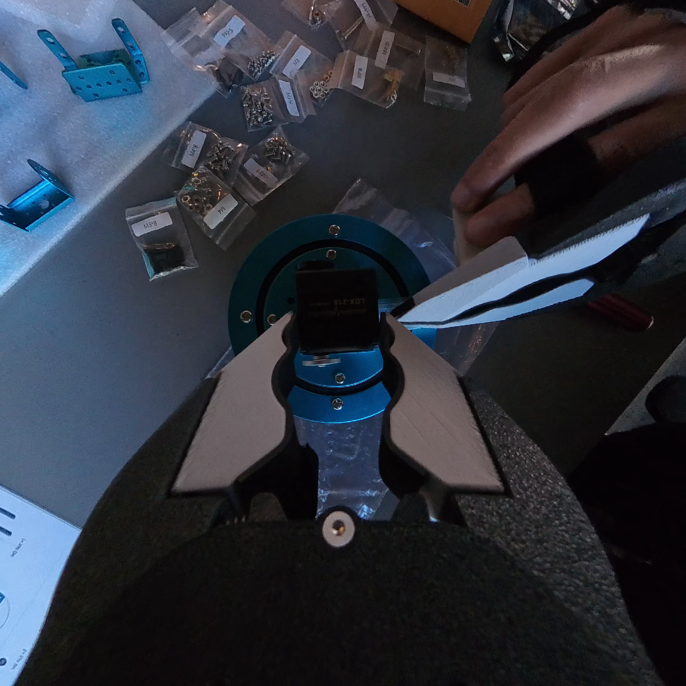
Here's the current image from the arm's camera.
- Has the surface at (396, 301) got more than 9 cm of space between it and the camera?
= yes
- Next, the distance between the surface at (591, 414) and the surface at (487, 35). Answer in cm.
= 35.5
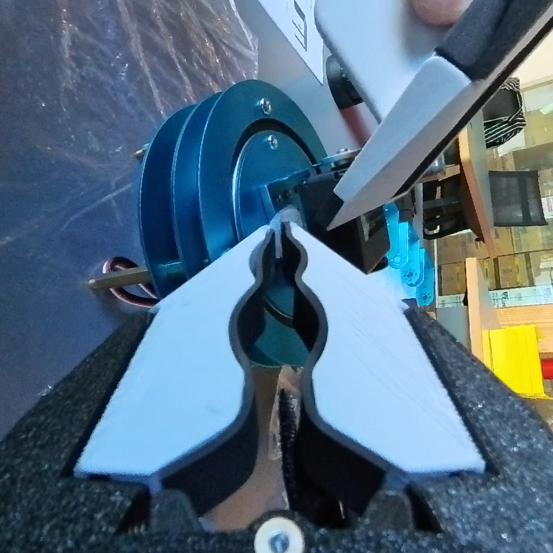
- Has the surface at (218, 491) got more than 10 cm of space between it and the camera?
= no
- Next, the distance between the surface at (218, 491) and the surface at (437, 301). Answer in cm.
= 455.4
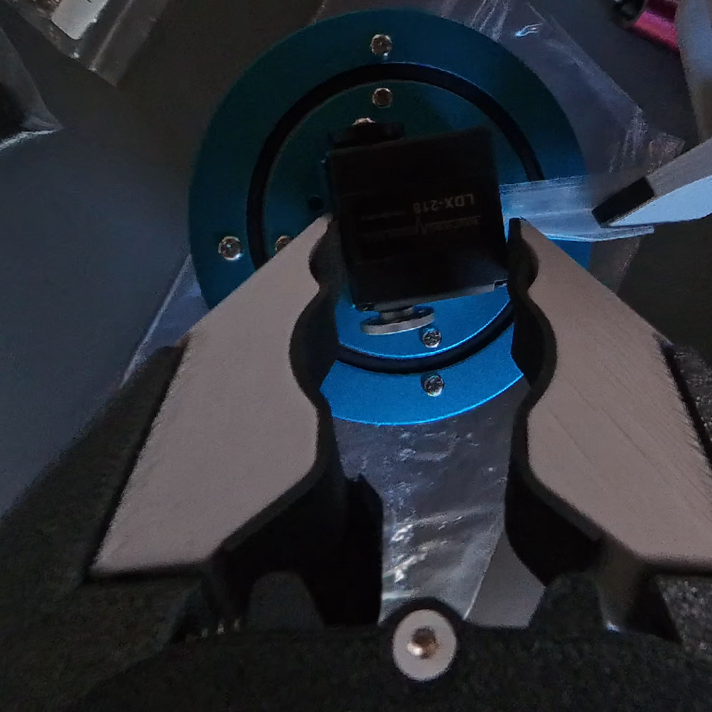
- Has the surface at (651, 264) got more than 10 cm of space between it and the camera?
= yes
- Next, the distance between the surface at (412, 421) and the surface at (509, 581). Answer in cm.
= 14.4
